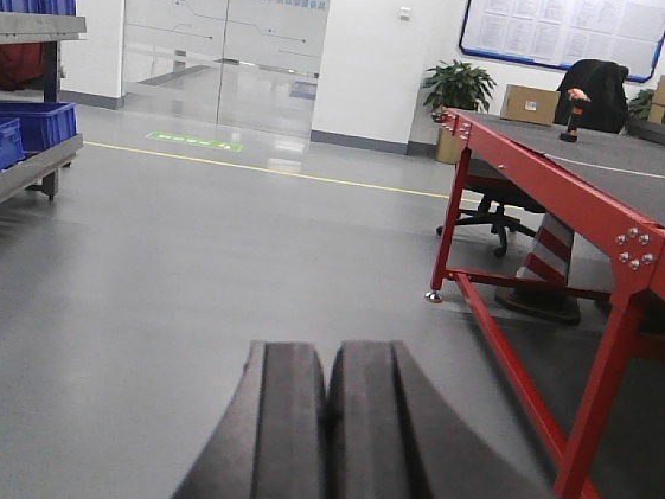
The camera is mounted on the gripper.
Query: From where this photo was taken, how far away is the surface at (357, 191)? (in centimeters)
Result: 398.1cm
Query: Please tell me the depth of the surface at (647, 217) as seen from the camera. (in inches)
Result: 43.2in
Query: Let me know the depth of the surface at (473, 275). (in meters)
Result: 2.474m
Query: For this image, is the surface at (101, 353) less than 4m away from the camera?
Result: yes
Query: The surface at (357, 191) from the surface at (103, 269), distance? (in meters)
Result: 2.056m
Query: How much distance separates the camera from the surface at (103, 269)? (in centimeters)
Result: 228.6cm
